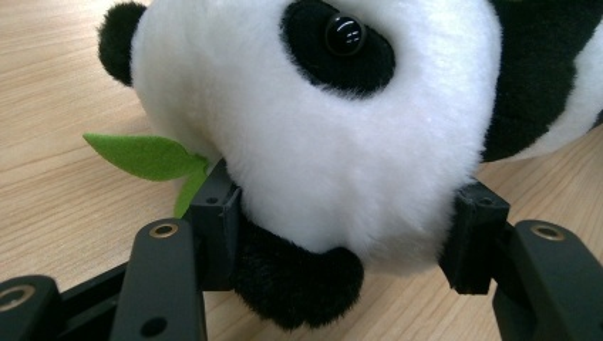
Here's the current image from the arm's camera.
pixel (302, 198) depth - 0.09 m
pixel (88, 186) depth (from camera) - 0.13 m
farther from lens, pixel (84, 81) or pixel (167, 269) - pixel (84, 81)
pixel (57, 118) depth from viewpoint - 0.15 m
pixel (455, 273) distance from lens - 0.08 m
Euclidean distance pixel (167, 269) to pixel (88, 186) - 0.10 m
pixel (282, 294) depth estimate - 0.09 m
